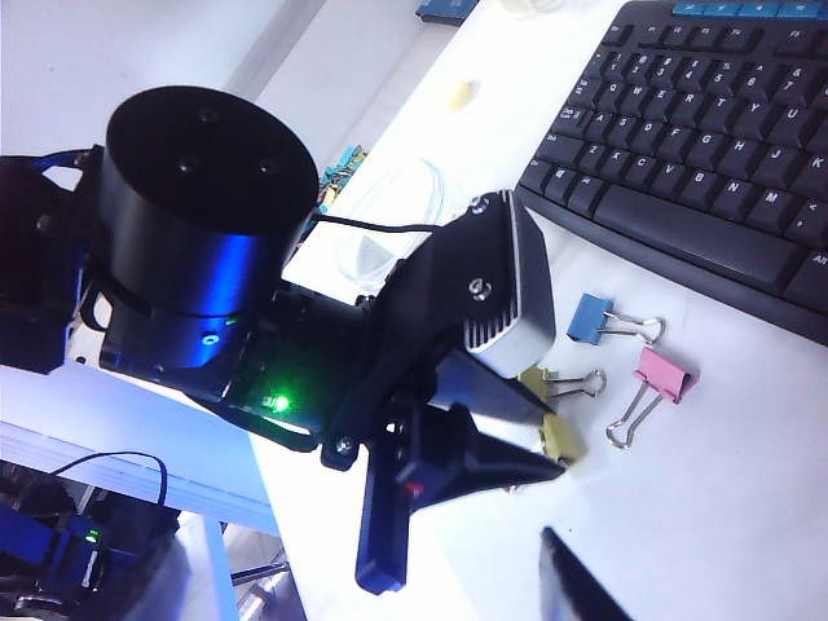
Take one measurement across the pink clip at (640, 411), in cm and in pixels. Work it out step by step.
Physical size ≈ 4.7 cm
Edge pixels: (618, 447), (671, 362)
Size in pixels = √((671 - 618)² + (447 - 362)²) = 100 px
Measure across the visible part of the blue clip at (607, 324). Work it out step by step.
Physical size ≈ 4.5 cm
Edge pixels: (574, 315), (658, 339)
Size in pixels = √((658 - 574)² + (339 - 315)²) = 87 px
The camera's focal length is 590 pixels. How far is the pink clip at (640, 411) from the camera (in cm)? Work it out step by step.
Distance from the camera = focal length · physical size / size in pixels = 590 · 4.7 / 100 = 27.7 cm
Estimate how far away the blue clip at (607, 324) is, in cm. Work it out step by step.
Distance from the camera = focal length · physical size / size in pixels = 590 · 4.5 / 87 = 30.5 cm
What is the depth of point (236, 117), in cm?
18.7
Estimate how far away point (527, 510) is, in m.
0.301
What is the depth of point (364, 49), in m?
0.792
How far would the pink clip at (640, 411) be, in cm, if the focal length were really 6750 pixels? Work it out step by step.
Distance from the camera = focal length · physical size / size in pixels = 6750 · 4.7 / 100 = 317.2 cm
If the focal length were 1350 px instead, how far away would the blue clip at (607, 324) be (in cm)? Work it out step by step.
Distance from the camera = focal length · physical size / size in pixels = 1350 · 4.5 / 87 = 69.8 cm
